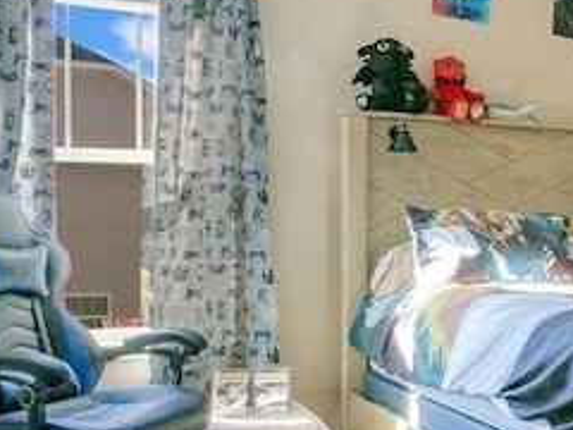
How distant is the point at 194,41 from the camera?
3.35m

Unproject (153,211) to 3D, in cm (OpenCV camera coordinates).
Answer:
(-49, -1, 332)

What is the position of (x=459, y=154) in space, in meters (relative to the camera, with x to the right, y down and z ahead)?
(0.78, -0.28, 3.57)

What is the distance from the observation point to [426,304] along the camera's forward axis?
2.71 meters

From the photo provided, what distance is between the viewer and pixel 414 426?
2.71 metres

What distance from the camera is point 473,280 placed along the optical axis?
285 centimetres

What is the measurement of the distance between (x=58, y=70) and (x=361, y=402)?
1.79 metres

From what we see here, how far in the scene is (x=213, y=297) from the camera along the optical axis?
3321mm

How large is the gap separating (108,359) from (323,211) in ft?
3.58

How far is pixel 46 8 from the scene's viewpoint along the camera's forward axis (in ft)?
10.5

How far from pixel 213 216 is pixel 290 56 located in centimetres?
77

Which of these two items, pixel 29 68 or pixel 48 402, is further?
pixel 29 68

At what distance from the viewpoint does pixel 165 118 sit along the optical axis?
3.32 m

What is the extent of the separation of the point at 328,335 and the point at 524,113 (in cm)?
132

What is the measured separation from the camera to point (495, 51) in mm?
3747

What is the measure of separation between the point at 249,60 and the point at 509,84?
4.13ft

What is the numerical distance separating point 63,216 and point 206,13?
980 millimetres

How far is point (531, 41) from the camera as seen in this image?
3.80m

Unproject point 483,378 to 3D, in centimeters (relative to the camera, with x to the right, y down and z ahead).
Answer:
(53, 45, 211)

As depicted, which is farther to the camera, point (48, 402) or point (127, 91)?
point (127, 91)
